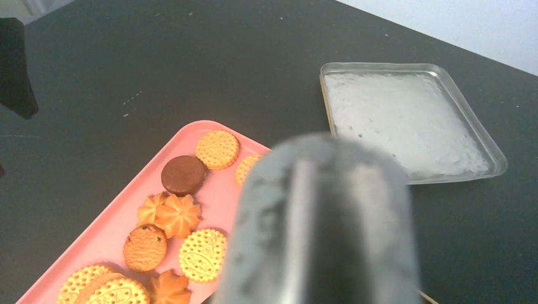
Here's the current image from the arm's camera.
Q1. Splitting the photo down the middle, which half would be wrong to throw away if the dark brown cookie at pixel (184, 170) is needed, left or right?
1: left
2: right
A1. 1

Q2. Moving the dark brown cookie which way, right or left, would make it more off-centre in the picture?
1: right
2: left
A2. 2

